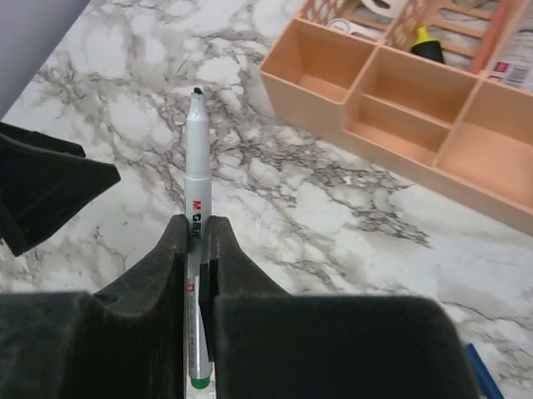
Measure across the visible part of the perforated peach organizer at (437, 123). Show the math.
Real size: about 18.3 cm
Edges: (265, 85), (504, 85)
Size in the image = 504 - 265 = 239 px
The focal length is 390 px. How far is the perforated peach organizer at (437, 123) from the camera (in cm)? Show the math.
Distance from the camera = focal length * real size / size in the image = 390 * 18.3 / 239 = 29.9 cm
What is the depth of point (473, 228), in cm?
33.1
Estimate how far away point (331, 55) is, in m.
0.369
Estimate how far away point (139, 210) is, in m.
0.436
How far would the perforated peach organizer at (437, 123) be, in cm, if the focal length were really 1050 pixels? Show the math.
Distance from the camera = focal length * real size / size in the image = 1050 * 18.3 / 239 = 80.4 cm
